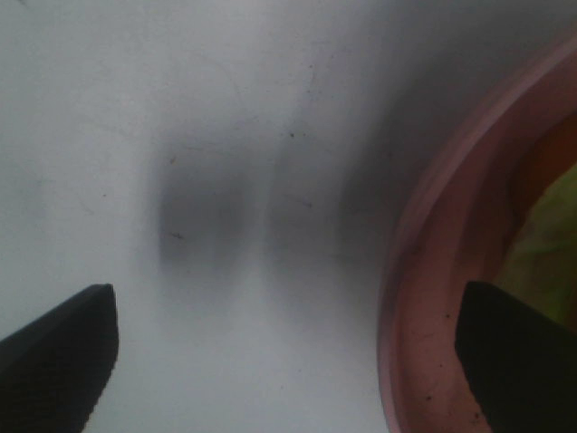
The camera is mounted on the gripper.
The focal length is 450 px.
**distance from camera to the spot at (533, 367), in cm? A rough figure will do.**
9 cm

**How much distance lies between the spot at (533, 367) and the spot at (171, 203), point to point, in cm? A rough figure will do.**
11 cm

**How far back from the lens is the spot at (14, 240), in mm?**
148 mm

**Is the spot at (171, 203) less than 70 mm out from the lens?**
No

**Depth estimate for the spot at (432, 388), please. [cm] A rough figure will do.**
16 cm

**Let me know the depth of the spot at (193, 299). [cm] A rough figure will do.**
16 cm

